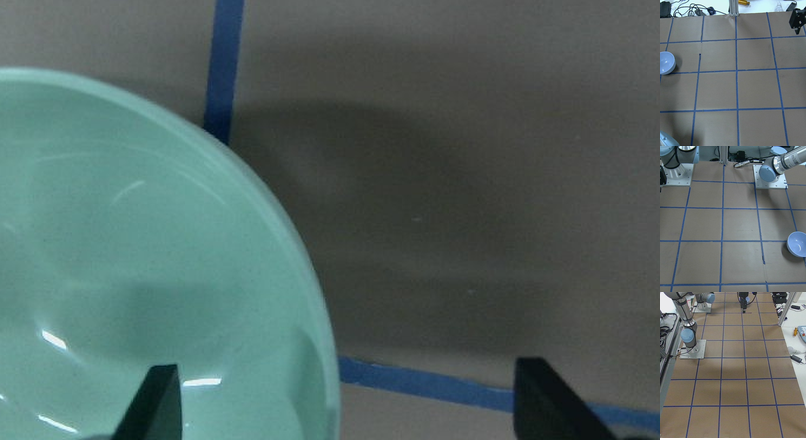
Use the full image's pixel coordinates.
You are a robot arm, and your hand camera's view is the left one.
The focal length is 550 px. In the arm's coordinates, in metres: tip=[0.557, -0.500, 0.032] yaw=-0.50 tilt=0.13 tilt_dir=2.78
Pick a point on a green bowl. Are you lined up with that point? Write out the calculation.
Green bowl: pixel (99, 245)
Going straight down, the gripper lands at: (343, 374)
Error right in the image ≈ -0.084 m
Error up in the image ≈ 0.033 m
Image right, in the arm's axes = (cos(yaw), sin(yaw)) = (cos(-0.50), sin(-0.50)) = (0.878, -0.479)
Image up, in the arm's axes = (-sin(yaw), cos(yaw)) = (0.479, 0.878)
Move = error right · image right + error up · image up = -0.084 · (0.878, -0.479) + 0.033 · (0.479, 0.878) = (-0.058, 0.069) m
Target = tip + move = (0.557, -0.500) + (-0.058, 0.069) = (0.499, -0.431) m
Distance to move = √((-0.058)² + 0.069²) = 0.090 m
Lined up (within 0.02 m)? 0.090 ≥ 0.02, so no
